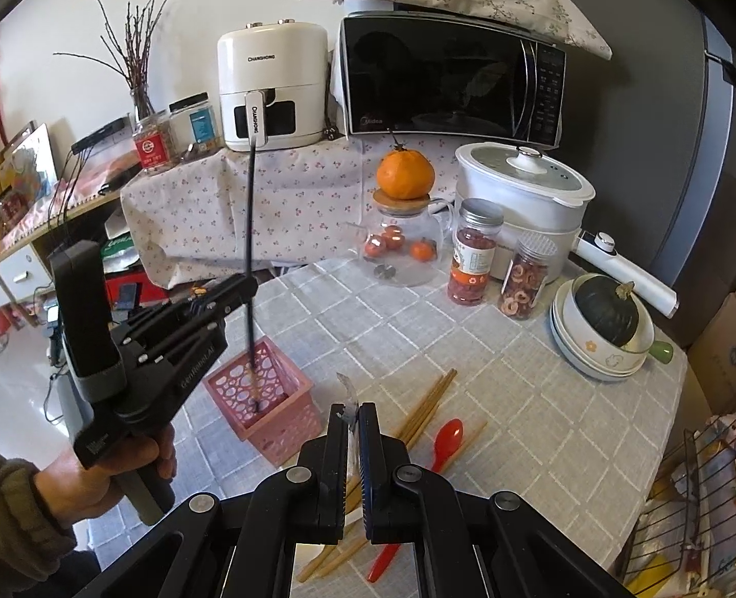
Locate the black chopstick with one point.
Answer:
(249, 217)

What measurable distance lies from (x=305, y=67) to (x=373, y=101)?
16.9 cm

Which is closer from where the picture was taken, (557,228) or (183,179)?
(557,228)

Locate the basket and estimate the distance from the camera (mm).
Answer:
[296, 382], 264 mm

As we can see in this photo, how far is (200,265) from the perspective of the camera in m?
0.712

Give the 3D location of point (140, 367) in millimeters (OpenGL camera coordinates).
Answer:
(-133, -36, -146)

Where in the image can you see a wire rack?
(699, 509)

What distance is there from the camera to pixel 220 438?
0.998 ft

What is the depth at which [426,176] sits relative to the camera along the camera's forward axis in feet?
1.317

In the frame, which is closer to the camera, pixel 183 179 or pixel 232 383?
pixel 232 383

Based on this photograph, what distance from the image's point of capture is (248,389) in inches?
11.19

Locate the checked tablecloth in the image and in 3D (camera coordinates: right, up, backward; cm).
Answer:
(531, 407), at (19.9, -12.4, -32.6)

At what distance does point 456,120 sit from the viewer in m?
0.540

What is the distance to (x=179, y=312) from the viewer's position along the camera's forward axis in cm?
21.4

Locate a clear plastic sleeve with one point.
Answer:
[347,389]

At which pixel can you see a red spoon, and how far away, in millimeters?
[447,433], 298 millimeters

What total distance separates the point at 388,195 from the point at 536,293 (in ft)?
0.823

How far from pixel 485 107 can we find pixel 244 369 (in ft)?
2.059

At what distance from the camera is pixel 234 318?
44.0 cm

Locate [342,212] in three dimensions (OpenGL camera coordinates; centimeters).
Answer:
(-5.6, 19.4, -68.7)

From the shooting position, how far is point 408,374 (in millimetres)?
369

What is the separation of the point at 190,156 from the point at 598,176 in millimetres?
988

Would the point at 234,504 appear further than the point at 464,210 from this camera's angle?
No
